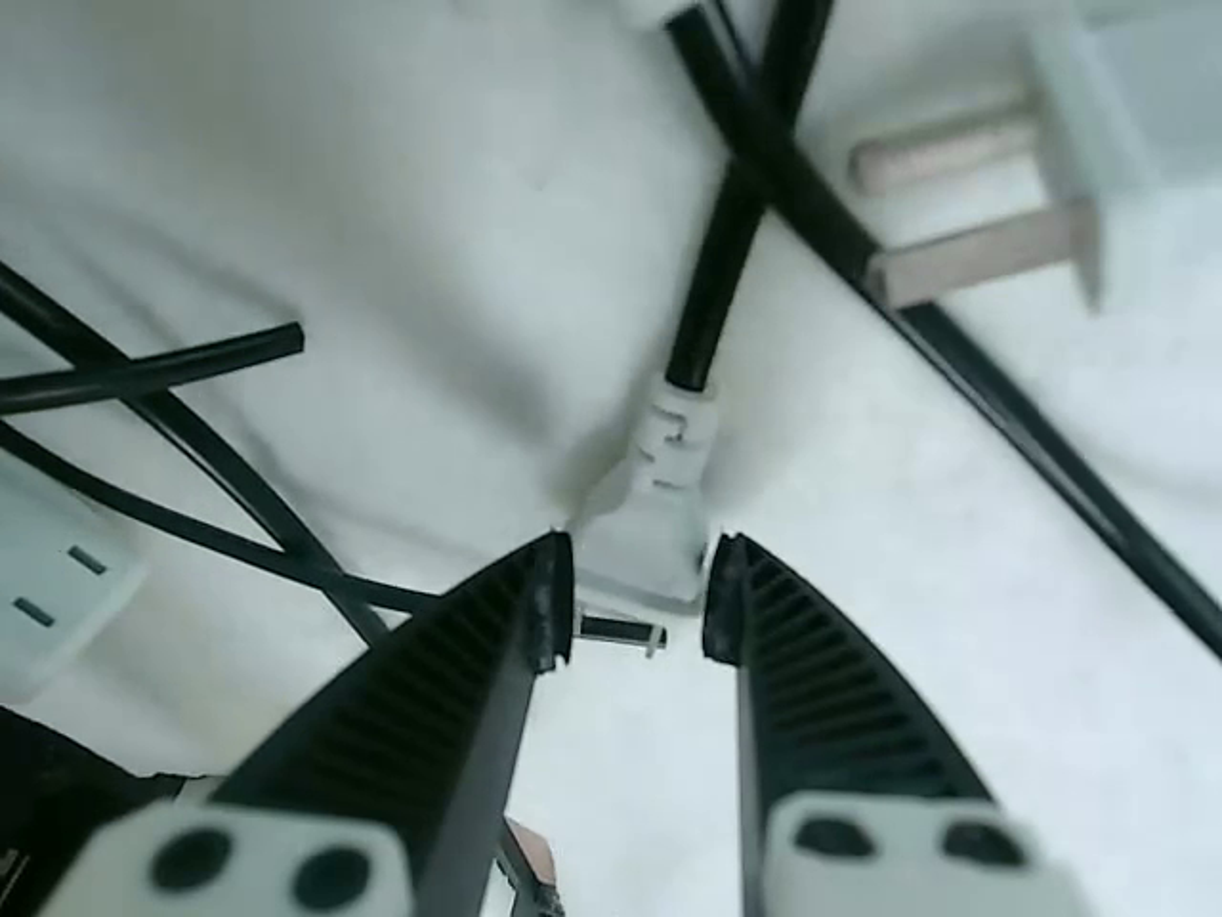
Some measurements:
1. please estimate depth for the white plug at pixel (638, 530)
Approximately 0.12 meters
